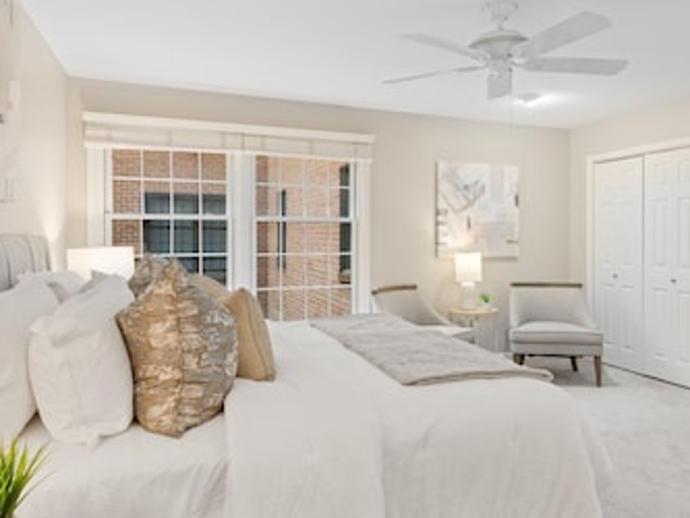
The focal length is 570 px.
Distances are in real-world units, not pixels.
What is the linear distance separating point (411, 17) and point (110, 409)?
2334 millimetres

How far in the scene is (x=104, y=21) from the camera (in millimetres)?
3226

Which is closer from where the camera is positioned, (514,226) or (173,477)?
(173,477)

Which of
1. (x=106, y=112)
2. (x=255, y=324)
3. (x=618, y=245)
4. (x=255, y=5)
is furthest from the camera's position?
(x=618, y=245)

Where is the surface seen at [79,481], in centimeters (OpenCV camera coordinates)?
(-66, 56, 154)

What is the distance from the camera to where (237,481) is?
5.22ft

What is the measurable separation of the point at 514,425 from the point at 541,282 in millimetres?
3894

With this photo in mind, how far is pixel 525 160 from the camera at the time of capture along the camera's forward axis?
5669 millimetres

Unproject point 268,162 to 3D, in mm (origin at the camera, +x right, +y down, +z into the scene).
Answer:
(-620, -821, 4880)

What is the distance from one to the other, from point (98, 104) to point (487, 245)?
3.60 metres

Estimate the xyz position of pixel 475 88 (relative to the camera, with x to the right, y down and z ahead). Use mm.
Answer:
(1031, -1334, 4309)

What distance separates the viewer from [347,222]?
515cm

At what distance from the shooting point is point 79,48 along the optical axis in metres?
3.68

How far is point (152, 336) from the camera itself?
5.85 feet

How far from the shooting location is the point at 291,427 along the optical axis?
5.60 ft

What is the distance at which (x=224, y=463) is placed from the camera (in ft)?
5.36

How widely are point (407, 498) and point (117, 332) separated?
39.9 inches

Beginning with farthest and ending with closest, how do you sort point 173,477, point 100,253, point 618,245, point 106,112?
point 618,245, point 106,112, point 100,253, point 173,477

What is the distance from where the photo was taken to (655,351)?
15.7 ft

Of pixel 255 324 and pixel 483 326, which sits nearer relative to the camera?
pixel 255 324

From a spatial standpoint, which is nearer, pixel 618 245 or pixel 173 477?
pixel 173 477

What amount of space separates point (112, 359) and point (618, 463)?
8.93 feet

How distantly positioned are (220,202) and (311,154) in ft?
2.79
